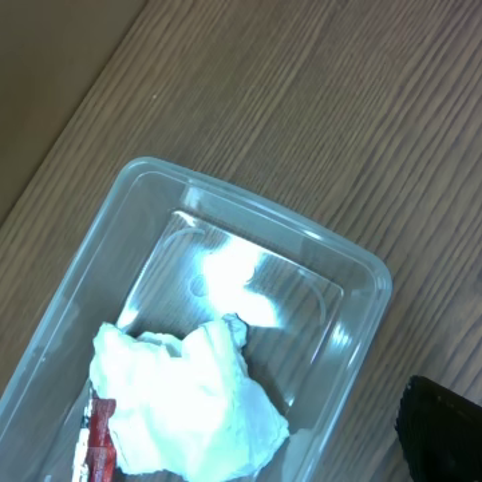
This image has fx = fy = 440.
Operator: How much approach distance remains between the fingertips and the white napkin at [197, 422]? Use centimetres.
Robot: 15.9 centimetres forward.
